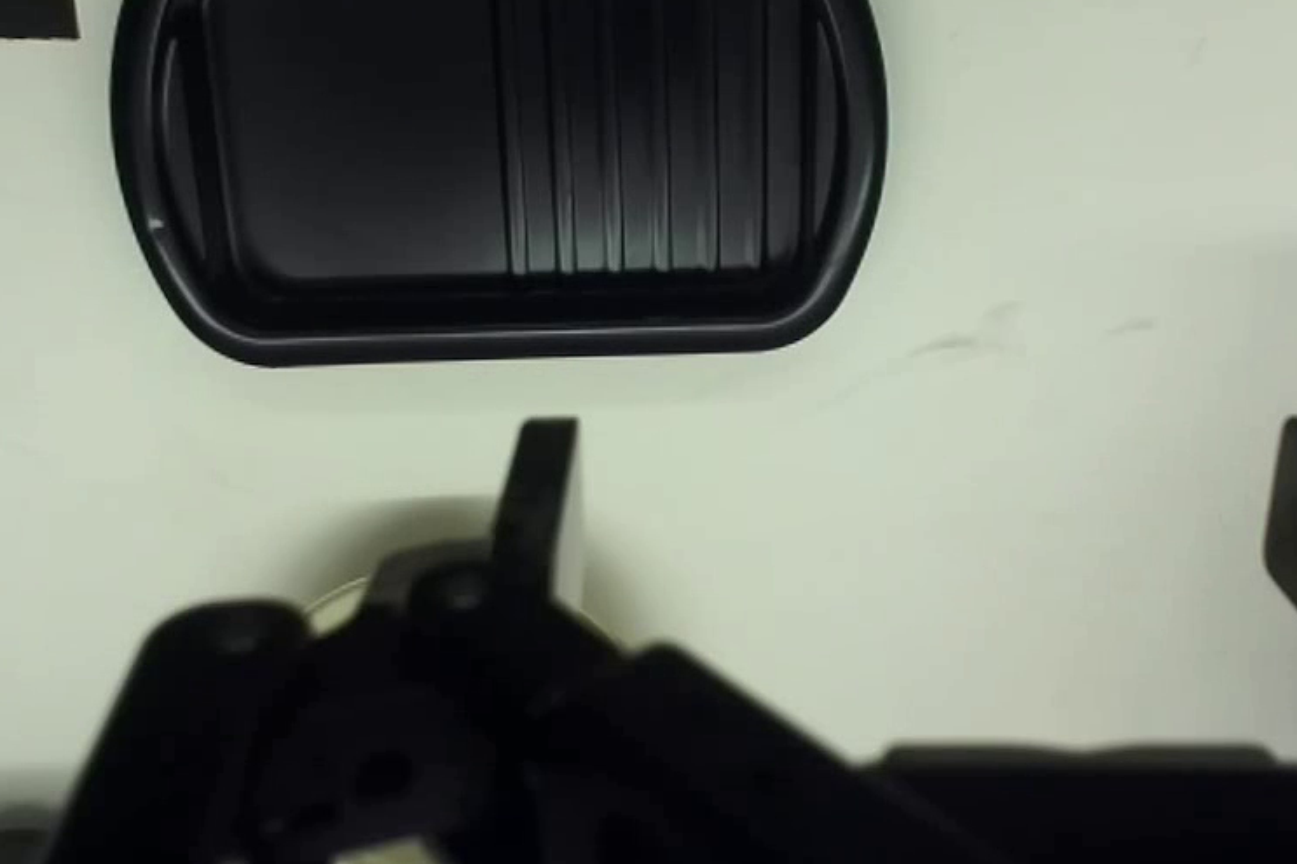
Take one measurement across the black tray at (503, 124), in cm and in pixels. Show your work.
True size ≈ 25.5 cm
Edges: (116, 141), (884, 124)
Apparent size = √((884 − 116)² + (141 − 124)²) = 768 px
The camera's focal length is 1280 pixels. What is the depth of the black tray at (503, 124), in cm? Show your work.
Distance from the camera = focal length × true size ÷ apparent size = 1280 × 25.5 ÷ 768 = 42.5 cm
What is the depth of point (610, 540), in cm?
50.3
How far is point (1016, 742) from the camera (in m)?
0.535
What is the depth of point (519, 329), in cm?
44.8
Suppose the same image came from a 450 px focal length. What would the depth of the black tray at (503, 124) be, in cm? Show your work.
Distance from the camera = focal length × true size ÷ apparent size = 450 × 25.5 ÷ 768 = 14.9 cm
